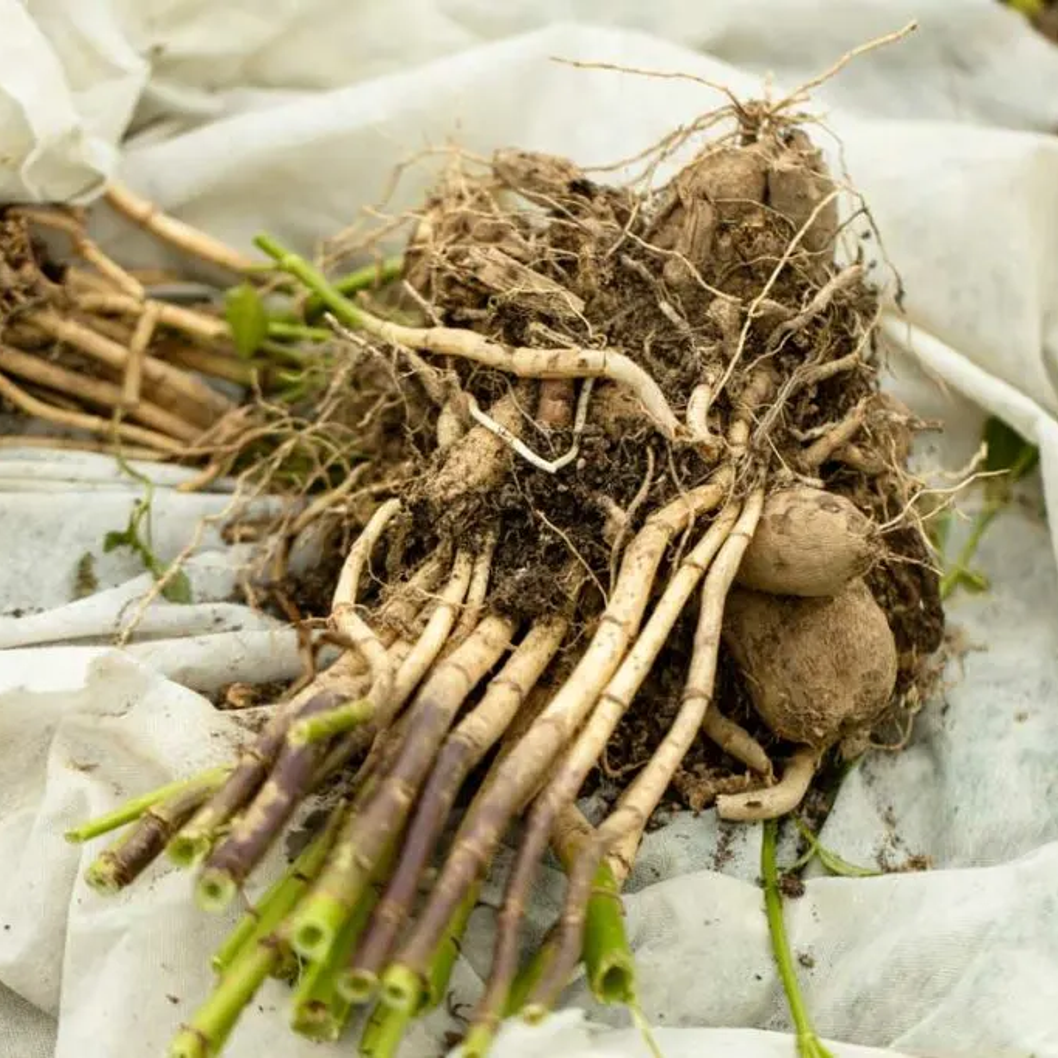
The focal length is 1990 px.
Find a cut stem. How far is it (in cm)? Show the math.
Pixel: (580, 772)
Opposite edges: (480, 1018), (731, 505)
Span in the image = sqrt((731 - 480)^2 + (1018 - 505)^2) = 571 px
Real span: about 19.0 cm
Distance from the camera = focal length * real span / span in the image = 1990 * 19.0 / 571 = 66.2 cm
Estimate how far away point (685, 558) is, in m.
0.704
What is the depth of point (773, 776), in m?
0.743
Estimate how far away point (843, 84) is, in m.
0.951
